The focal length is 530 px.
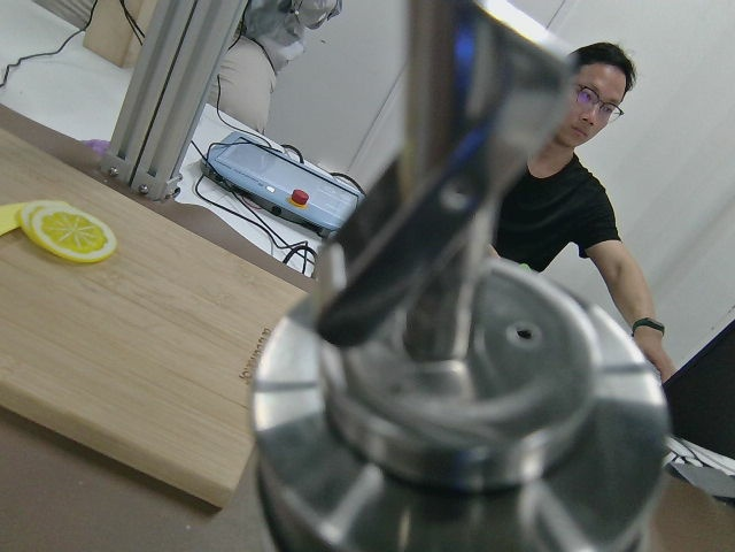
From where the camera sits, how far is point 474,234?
0.312ft

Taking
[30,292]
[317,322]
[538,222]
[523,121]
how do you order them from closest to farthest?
[523,121], [317,322], [30,292], [538,222]

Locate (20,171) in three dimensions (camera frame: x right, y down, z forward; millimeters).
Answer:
(-285, -84, 433)

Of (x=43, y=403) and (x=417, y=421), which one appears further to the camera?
(x=43, y=403)

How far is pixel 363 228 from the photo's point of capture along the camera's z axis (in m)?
0.102

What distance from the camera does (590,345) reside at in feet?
0.373

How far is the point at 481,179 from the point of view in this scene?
8.9cm

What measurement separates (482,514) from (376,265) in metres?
0.047

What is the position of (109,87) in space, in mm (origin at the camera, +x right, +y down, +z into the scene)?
(-491, -353, 1004)

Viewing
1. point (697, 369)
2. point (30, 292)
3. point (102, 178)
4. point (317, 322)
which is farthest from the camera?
point (697, 369)

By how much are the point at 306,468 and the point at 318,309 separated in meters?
0.030

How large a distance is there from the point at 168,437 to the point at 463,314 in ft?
0.828

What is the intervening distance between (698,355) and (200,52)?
1.973 feet

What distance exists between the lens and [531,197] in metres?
1.449

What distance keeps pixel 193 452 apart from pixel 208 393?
47mm

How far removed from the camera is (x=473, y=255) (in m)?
0.098

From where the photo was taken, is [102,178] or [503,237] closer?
[102,178]

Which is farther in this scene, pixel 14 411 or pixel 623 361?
pixel 14 411

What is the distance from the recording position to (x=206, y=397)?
1.115ft

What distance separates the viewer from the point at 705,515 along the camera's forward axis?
57.9 centimetres

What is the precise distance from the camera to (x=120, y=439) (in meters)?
0.288

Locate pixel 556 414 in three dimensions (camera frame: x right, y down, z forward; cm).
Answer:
(3.5, 2.7, 10.0)
